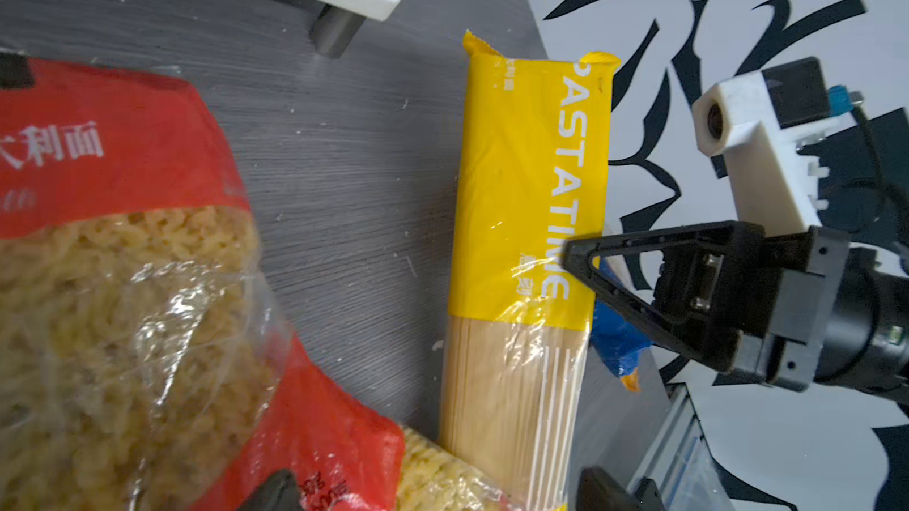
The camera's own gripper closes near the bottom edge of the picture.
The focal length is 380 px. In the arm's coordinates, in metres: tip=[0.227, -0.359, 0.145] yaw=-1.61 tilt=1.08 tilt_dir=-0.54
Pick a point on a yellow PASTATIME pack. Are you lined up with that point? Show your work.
Yellow PASTATIME pack: pixel (536, 126)
Where the gripper would land, going straight down: (308, 480)
Gap right in the image ~ 0.079 m
Gap up in the image ~ 0.163 m
Image right, in the arm's axes = (cos(yaw), sin(yaw)) = (cos(-1.61), sin(-1.61)) = (-0.039, -0.999)
Image up, in the arm's axes = (-sin(yaw), cos(yaw)) = (0.999, -0.039)
Move = gap right * image right + gap up * image up = 0.079 * (-0.039, -0.999) + 0.163 * (0.999, -0.039) = (0.160, -0.085) m
Goal = tip + move = (0.227, -0.359) + (0.160, -0.085) = (0.387, -0.444) m
Length of the move = sqrt(0.160**2 + (-0.085)**2) = 0.181 m
Lined up (within 0.02 m)? 0.181 >= 0.02, so no
